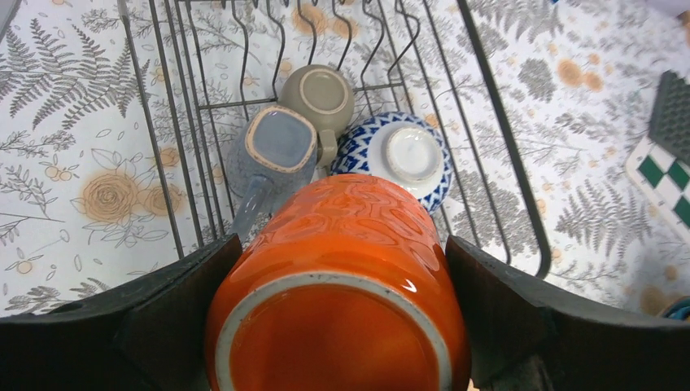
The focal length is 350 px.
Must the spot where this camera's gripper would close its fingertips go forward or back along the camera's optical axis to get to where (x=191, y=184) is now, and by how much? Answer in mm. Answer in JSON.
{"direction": "forward", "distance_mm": 163}

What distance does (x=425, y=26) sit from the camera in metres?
0.422

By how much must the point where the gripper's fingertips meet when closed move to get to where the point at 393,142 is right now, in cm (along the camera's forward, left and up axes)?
(13.6, -4.0, 6.5)

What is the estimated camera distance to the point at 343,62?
0.381m

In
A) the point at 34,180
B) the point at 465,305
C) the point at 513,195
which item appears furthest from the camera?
the point at 513,195

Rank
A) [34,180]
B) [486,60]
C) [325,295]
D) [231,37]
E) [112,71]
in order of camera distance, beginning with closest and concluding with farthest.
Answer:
[325,295] < [34,180] < [112,71] < [231,37] < [486,60]

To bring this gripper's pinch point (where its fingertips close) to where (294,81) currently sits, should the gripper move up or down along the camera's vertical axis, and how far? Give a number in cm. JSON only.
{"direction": "up", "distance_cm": 11.1}

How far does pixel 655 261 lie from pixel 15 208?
685 millimetres

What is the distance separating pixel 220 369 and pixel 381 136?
0.753ft

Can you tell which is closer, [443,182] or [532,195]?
[443,182]

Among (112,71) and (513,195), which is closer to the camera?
(112,71)

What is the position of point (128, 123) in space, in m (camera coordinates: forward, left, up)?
(0.309, 0.194, 0.068)

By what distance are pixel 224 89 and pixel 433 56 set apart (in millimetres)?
244

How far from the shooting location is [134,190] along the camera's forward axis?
299 millimetres

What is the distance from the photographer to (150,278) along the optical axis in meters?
0.095

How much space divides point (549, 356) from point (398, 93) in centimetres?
35.4

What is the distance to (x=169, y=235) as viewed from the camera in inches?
11.80

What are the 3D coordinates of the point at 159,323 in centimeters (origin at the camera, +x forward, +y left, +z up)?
(8.3, 4.5, -3.0)

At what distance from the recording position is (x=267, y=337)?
9.4cm

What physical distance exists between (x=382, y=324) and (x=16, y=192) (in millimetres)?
332

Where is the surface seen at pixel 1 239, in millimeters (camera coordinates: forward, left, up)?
(267, 266, -31)

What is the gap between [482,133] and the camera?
0.412m

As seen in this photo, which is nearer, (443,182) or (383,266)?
(383,266)

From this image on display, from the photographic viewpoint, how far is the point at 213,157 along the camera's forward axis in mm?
323

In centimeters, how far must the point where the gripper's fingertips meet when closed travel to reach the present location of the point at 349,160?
15.7

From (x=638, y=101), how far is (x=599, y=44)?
10.0 cm

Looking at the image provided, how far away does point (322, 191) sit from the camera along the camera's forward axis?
144mm
